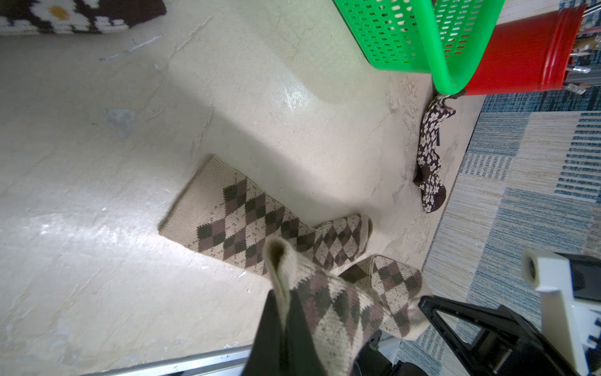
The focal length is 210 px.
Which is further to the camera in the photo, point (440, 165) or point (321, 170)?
point (440, 165)

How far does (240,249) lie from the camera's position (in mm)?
211

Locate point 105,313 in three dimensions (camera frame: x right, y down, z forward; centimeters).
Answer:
(-13.6, 9.0, 15.4)

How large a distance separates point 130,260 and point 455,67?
0.355m

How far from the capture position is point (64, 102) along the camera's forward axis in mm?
120

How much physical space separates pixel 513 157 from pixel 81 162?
86.7 cm

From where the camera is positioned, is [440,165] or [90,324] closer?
[90,324]

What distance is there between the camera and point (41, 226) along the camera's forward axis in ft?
0.411

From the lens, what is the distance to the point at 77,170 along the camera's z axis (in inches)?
5.11

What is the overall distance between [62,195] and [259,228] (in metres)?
0.146

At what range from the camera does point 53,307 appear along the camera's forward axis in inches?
5.36

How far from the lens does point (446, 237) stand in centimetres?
62.7

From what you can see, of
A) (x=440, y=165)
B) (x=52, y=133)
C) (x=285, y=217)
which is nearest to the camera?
(x=52, y=133)

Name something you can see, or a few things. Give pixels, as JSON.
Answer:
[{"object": "held argyle sock", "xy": [338, 306]}]

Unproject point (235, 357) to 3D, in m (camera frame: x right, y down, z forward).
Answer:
(-0.063, 0.185, 0.238)

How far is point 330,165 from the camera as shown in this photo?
10.45 inches

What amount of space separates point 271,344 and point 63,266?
0.157 m

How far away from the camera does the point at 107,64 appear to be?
0.128 meters
